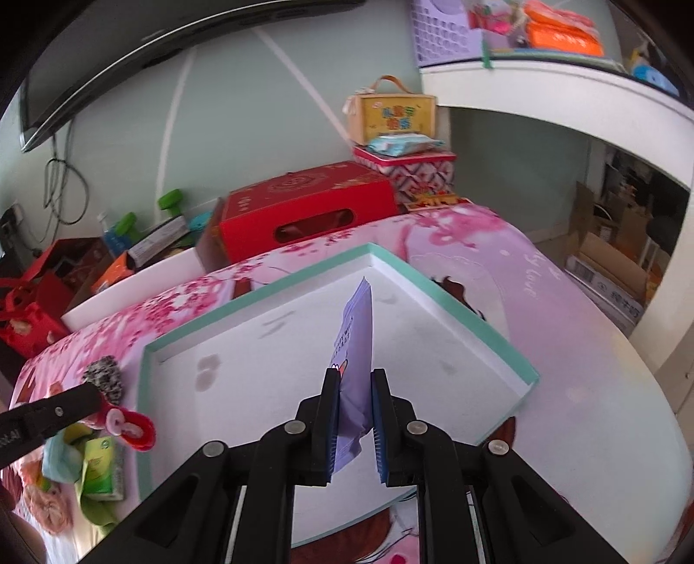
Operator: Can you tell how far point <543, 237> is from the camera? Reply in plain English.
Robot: 110.8 cm, roughly.
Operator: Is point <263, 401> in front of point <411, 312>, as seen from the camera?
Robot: Yep.
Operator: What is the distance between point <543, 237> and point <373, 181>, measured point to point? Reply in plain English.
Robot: Close to 117.0 cm.
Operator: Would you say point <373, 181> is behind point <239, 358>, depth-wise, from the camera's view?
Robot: Yep.
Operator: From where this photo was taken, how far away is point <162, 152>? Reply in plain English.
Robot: It's 46.7 cm away.
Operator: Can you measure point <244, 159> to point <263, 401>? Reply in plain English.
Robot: About 61.7 cm.
